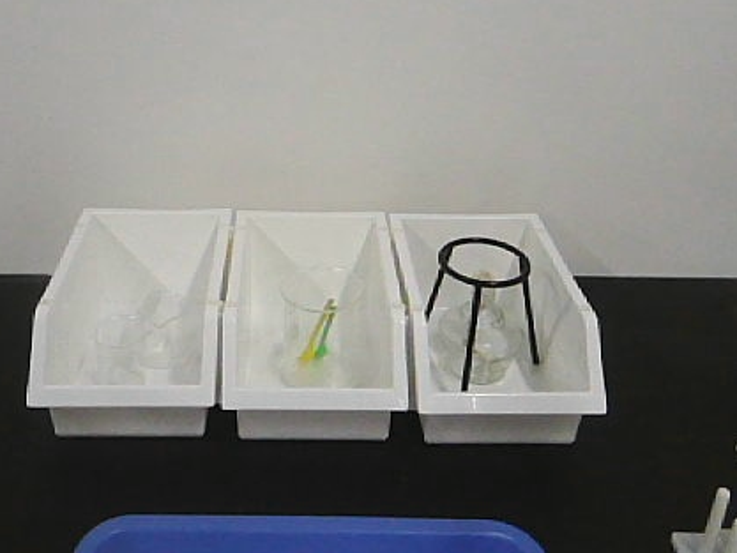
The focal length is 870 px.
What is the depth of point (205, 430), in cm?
75.4
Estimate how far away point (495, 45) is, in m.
0.882
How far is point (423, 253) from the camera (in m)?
0.897
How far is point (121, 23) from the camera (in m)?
0.880
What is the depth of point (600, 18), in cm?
88.1
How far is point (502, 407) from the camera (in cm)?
71.4
